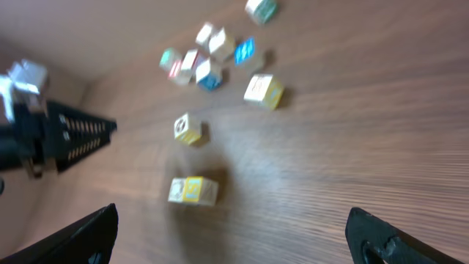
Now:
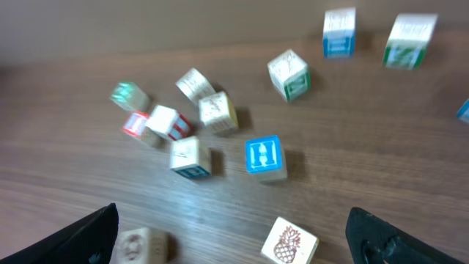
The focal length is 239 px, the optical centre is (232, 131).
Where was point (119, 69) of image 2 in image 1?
[162, 50]
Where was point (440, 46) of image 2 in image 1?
out of view
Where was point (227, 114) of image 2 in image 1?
[225, 41]
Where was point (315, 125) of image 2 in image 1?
[280, 31]
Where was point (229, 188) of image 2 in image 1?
[233, 85]
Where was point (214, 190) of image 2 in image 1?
[225, 90]
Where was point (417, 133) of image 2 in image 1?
[339, 10]
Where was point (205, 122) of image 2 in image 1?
[213, 50]
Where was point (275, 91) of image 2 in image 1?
[257, 22]
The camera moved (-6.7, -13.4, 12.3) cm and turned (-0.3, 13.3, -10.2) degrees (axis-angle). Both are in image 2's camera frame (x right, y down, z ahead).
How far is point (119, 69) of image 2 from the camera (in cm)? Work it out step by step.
In image 1: (162, 50)
Lens distortion: small
Without the rotation = (162, 50) rotated by (0.3, -13.3, 10.2) degrees = (114, 23)
Disparity in y = 23 - 69 = -46 px
Pixels from centre = 23 - 131 = -108 px
Depth = (focal length * move down - pixels from centre * move ahead) / disparity = (239 * (-13.4) - (-108) * 12.3) / (-46) = (-3202.6 - (-1328.4)) / (-46) = -1874.2 / (-46) = 40.7 cm
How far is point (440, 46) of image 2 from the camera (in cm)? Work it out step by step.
In image 1: out of view, so can't triangulate
Estimated depth ~ 22.3 cm
